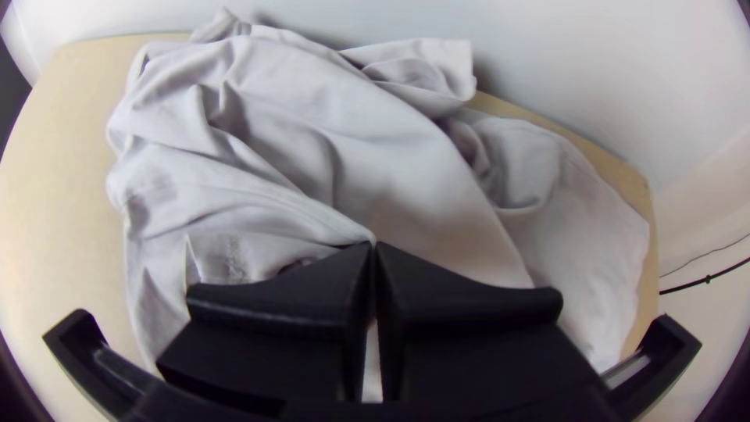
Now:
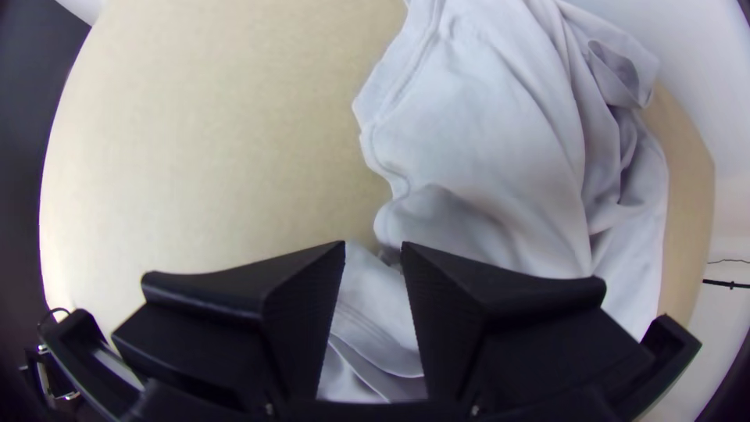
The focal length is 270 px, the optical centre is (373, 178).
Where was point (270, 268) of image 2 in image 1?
on the gripper
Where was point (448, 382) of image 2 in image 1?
on the gripper
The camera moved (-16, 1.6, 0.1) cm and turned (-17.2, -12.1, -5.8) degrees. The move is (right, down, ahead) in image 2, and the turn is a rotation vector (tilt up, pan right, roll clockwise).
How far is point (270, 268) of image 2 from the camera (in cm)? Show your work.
Match in image 1: it moves with the camera, so can't triangulate
Estimated depth ≈ 6.0 cm
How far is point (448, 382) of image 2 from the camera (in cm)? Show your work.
Match in image 1: it moves with the camera, so can't triangulate
Estimated depth ≈ 5.3 cm
